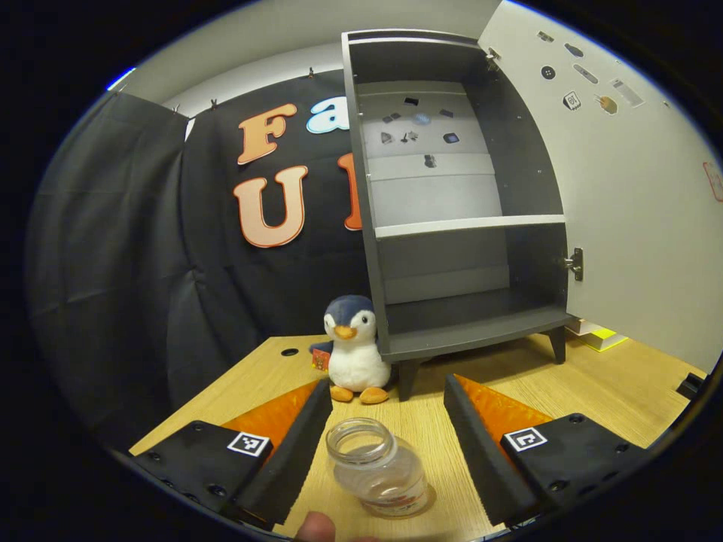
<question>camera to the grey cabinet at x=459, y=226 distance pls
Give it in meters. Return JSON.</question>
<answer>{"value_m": 0.323}</answer>
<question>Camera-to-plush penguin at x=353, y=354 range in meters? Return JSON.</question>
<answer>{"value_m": 0.426}</answer>
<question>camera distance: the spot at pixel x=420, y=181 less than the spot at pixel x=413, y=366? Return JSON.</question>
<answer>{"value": false}</answer>
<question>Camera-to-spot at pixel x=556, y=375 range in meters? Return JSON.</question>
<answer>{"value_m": 0.319}</answer>
